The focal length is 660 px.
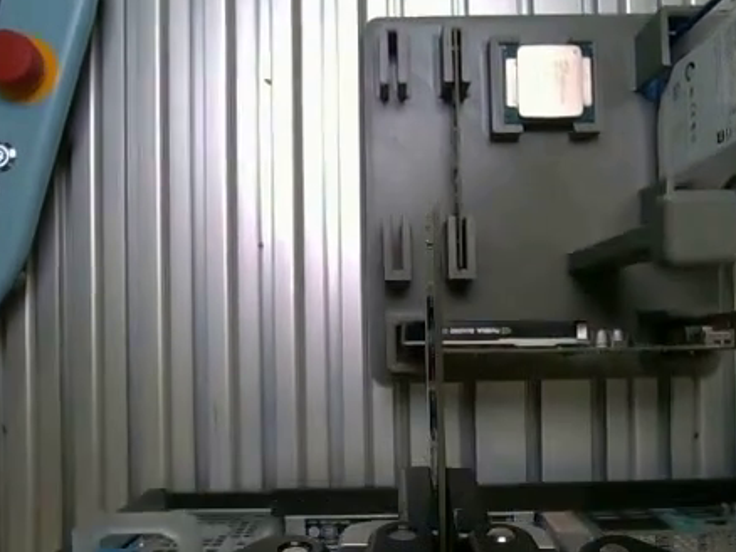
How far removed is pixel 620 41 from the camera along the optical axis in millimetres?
401

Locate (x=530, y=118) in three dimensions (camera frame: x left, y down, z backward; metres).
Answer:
(-0.093, -0.090, -0.385)

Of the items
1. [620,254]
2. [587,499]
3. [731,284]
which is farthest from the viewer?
[731,284]

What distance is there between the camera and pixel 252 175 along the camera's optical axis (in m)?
0.404

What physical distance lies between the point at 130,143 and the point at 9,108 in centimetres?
6.6

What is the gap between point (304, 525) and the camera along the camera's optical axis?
369 millimetres

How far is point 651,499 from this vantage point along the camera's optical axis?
367 millimetres

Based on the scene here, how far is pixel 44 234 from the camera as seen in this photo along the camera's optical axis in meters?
0.403

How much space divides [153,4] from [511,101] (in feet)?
0.734

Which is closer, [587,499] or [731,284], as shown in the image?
[587,499]

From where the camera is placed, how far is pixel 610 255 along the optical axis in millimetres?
316

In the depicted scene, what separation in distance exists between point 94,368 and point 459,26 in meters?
0.298

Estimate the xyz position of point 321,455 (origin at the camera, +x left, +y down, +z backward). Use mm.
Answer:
(27, 107, -387)

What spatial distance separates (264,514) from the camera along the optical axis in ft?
1.231

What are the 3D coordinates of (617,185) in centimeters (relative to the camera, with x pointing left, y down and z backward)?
(-14.8, -5.3, -39.2)

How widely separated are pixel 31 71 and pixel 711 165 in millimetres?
355

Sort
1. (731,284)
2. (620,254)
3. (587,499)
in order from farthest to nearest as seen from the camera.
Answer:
(731,284) → (587,499) → (620,254)

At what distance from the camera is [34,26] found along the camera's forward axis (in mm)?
375

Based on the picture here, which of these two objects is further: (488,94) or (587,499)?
(488,94)

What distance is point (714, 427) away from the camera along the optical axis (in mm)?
386

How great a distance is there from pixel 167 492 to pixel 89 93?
0.803 ft

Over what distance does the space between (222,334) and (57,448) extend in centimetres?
12.0
